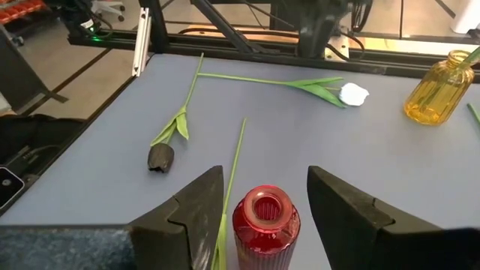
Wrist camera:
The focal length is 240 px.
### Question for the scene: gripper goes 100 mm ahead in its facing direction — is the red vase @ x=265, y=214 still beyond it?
no

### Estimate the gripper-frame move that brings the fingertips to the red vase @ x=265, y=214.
right 6 mm / down 57 mm / forward 48 mm

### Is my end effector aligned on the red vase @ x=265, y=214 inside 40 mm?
no

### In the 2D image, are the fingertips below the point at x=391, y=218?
no

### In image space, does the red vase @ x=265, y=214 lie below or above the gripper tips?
below

